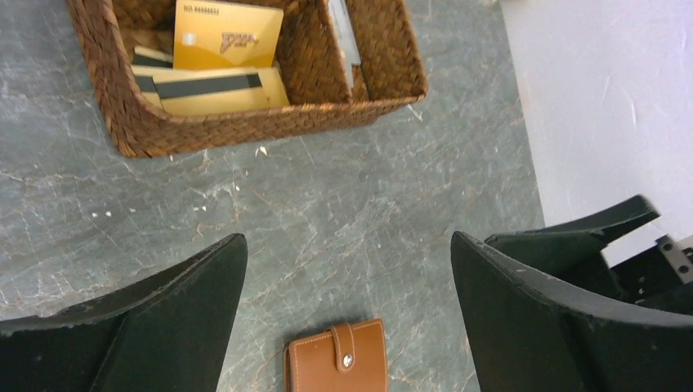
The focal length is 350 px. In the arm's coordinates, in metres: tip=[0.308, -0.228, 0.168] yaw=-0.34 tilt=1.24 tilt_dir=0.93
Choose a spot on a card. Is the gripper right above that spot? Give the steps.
Card: at (227, 32)
Going straight down, the gripper lands at: (215, 261)
Offset right in the image ≈ -0.019 m (as if seen from straight overhead; perspective puts the point's pixel right of the landing spot)
Offset up in the image ≈ 0.167 m
Image right, in the arm's axes = (cos(yaw), sin(yaw)) = (cos(-0.34), sin(-0.34)) = (0.943, -0.333)
Image up, in the arm's axes = (-sin(yaw), cos(yaw)) = (0.333, 0.943)
Move = offset right × image right + offset up × image up = -0.019 × (0.943, -0.333) + 0.167 × (0.333, 0.943) = (0.038, 0.164) m
Goal = tip + move = (0.308, -0.228) + (0.038, 0.164) = (0.346, -0.064) m
Distance to move = √(0.038² + 0.164²) = 0.168 m
Lined up (within 0.02 m)? 0.168 ≥ 0.02, so no
